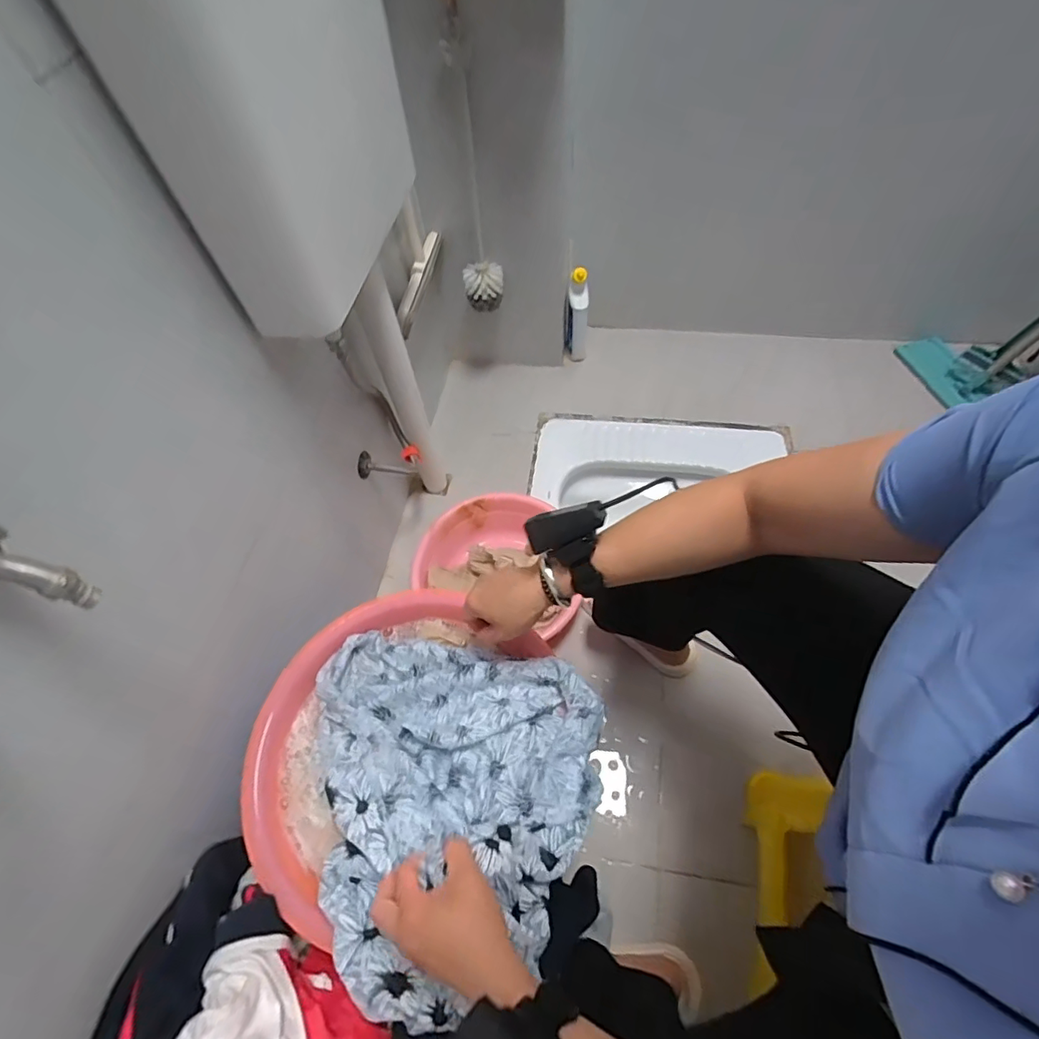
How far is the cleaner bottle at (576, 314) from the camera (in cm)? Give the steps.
Edge pixels: (580, 266), (572, 361)
Actual size ≈ 21.4 cm
Size in the image = √((580 - 572)² + (361 - 266)²) = 95 px
Focal length ≈ 510 px
Distance = focal length × actual size / size in the image = 510 × 21.4 / 95 = 114.9 cm
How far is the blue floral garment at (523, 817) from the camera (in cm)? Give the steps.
Edge pixels: (419, 633), (417, 1034)
Actual size ≈ 38.1 cm
Size in the image = √((419 - 417)² + (1034 - 633)²) = 401 px
Distance = focal length × actual size / size in the image = 510 × 38.1 / 401 = 48.5 cm
